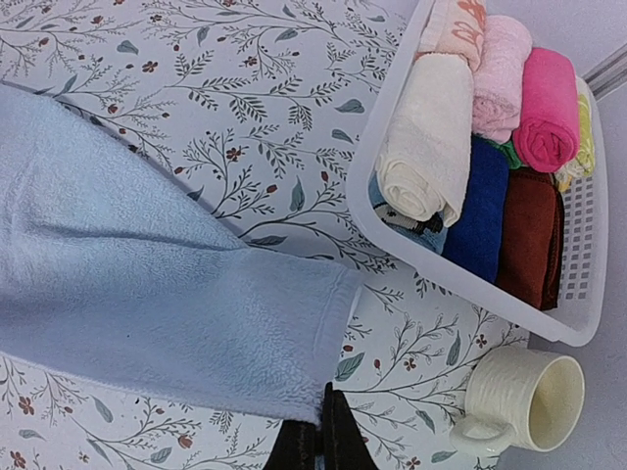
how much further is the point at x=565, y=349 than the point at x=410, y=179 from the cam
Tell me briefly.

Roughly 3.3 inches.

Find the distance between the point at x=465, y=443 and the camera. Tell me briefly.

8.9 inches.

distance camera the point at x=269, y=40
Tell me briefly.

Roughly 12.9 inches.

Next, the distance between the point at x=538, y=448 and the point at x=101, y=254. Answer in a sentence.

That's roughly 15.7 inches.

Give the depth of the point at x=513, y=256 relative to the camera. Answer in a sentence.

It's roughly 10.3 inches from the lens.

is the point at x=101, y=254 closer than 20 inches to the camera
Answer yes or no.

Yes.

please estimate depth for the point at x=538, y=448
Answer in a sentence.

It's 7.9 inches away.

